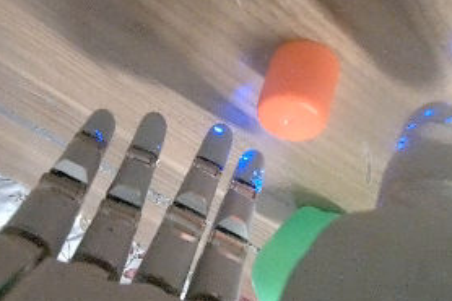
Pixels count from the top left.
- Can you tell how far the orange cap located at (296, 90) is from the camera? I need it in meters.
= 0.129
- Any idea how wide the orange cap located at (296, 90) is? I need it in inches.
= 1.0
